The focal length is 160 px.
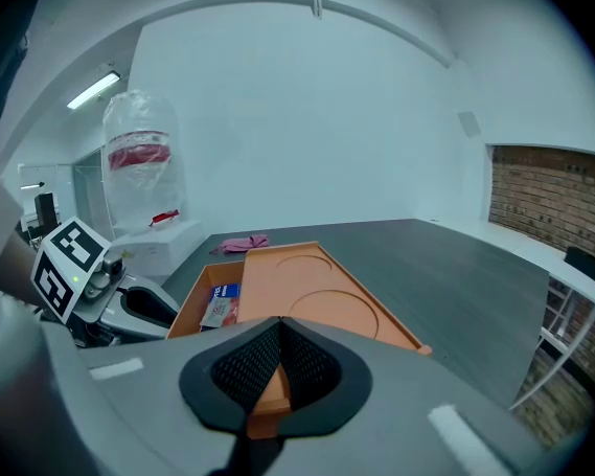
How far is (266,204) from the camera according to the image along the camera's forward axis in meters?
0.675

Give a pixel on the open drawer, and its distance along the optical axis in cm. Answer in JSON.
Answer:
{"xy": [192, 296], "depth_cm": 17.7}

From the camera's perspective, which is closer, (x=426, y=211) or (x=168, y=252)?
(x=168, y=252)

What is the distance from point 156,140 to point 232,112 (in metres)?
0.353

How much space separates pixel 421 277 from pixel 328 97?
0.782 m

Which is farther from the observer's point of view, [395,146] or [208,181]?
[395,146]

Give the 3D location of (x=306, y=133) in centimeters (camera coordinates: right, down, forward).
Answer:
(4.6, -45.1, 61.8)

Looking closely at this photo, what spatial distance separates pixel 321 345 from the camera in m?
0.069

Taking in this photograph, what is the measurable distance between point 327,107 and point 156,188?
0.743 meters

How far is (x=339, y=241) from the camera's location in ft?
1.733

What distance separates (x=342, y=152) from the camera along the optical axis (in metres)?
0.673

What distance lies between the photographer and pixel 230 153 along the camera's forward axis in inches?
22.74

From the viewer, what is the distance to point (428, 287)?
0.261 metres

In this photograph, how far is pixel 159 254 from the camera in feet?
1.066

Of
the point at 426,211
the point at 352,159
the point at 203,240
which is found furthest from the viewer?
the point at 426,211

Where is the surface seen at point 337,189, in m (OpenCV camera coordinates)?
(0.187, -0.225, 0.721)

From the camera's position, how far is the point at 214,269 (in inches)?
9.99

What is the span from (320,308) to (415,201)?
3.325 feet
